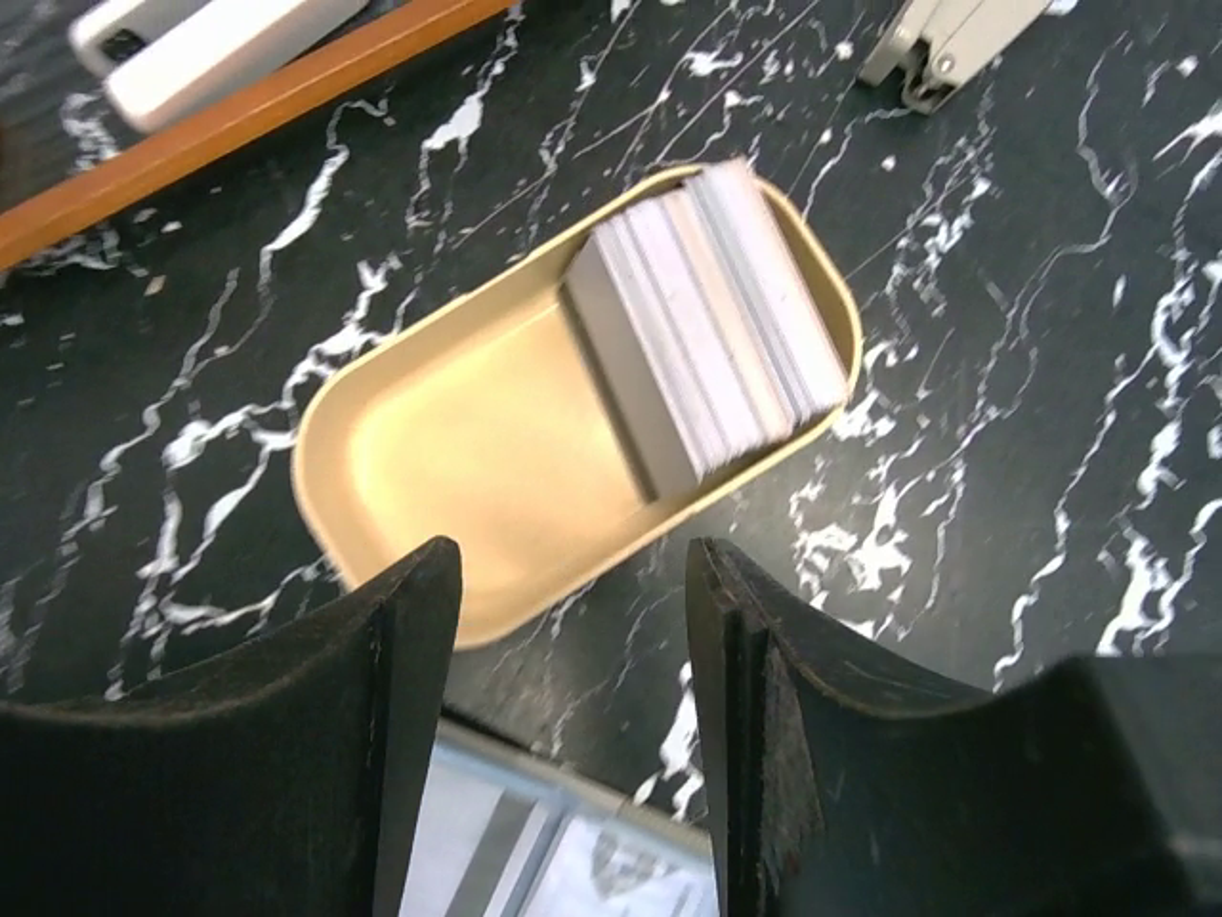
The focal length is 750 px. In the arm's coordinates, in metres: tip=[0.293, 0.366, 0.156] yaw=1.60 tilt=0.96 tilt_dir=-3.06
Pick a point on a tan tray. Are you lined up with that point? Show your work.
Tan tray: at (468, 430)
Spot straight below the gripper: (603, 540)
Gap right in the picture: about -0.051 m
Gap up in the picture: about 0.040 m
Picture right, in the arm's axes = (cos(yaw), sin(yaw)) = (cos(1.60), sin(1.60)) = (-0.029, 1.000)
Picture up, in the arm's axes = (-sin(yaw), cos(yaw)) = (-1.000, -0.029)
Move = gap right * picture right + gap up * picture up = -0.051 * (-0.029, 1.000) + 0.040 * (-1.000, -0.029) = (-0.039, -0.052) m
Target = tip + move = (0.293, 0.366) + (-0.039, -0.052) = (0.254, 0.314) m
Distance to move = sqrt((-0.039)^2 + (-0.052)^2) = 0.065 m
Lined up (within 0.02 m)? 0.065 >= 0.02, so no
